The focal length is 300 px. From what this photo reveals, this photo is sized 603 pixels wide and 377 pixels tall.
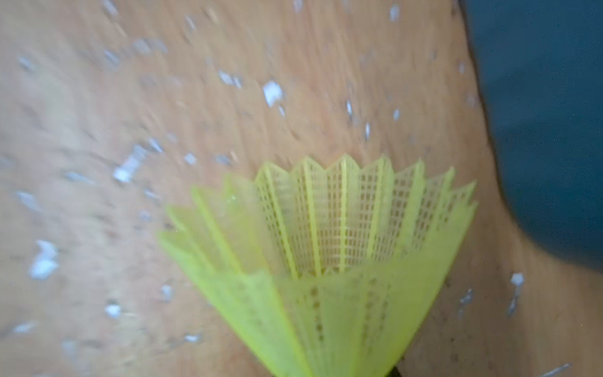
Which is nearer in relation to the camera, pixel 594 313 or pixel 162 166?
pixel 162 166

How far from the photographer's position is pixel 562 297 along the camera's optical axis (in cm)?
11.8

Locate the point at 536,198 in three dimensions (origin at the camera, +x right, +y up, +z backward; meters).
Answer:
(0.076, -0.003, -0.093)

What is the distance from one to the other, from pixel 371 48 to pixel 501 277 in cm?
9.6

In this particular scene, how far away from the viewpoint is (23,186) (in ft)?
0.30

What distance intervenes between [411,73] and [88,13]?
10.4 centimetres

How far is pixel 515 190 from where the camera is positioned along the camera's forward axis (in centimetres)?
10.2

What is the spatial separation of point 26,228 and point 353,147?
3.97 inches

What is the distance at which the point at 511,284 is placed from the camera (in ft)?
0.37

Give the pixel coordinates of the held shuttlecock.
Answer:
(323, 271)

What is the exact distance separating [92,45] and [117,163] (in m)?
0.03

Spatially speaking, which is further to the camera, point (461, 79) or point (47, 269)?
point (461, 79)

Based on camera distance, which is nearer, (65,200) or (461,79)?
(65,200)

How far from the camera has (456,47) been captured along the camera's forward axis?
114 millimetres

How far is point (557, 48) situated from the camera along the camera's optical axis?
0.242ft

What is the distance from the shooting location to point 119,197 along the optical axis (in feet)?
0.31

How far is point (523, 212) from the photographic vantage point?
0.331 feet

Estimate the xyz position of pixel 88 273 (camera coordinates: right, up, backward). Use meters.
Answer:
(-0.063, -0.024, -0.094)
